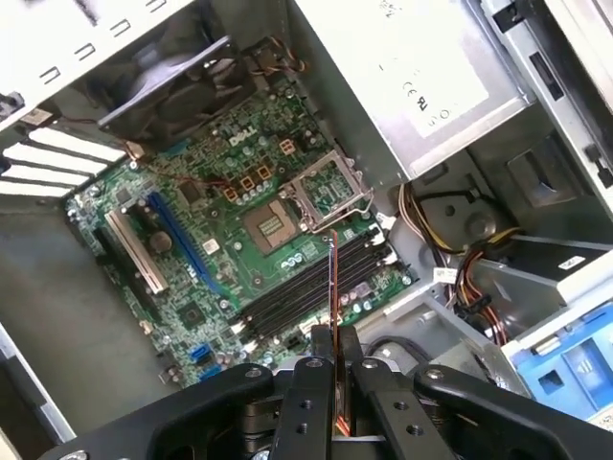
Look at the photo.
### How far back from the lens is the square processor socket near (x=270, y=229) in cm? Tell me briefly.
I'd say 35.1 cm.

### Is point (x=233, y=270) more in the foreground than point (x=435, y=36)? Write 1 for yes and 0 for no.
0

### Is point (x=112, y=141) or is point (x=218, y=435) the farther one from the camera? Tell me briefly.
That's point (x=112, y=141).

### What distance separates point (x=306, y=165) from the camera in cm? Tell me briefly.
Looks like 34.7 cm.

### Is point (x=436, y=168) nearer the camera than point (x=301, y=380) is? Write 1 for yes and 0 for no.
0

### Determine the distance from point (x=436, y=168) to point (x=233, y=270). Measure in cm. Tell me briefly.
Approximately 21.3 cm.

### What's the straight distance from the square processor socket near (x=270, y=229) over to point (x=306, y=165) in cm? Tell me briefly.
Roughly 6.7 cm.

